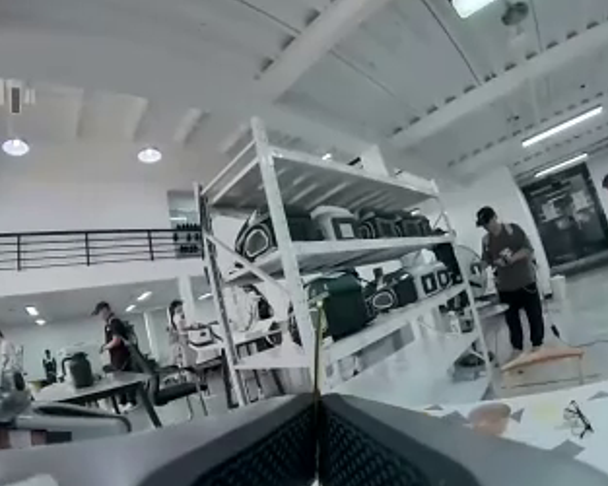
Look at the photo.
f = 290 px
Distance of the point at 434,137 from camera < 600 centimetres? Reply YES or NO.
YES
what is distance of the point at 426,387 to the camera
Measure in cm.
That's 134 centimetres.
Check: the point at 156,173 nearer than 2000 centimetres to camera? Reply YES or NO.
YES
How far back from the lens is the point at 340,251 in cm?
126 centimetres or so.
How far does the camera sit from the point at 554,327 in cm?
259 centimetres, roughly.
